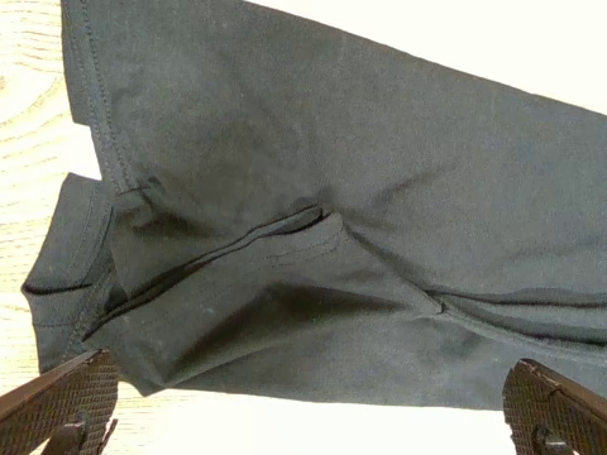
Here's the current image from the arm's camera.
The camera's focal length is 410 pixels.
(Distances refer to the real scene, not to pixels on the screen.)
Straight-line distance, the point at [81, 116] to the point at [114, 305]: 11.1 cm.
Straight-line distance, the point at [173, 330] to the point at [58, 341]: 7.1 cm.
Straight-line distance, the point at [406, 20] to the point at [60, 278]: 25.1 cm.
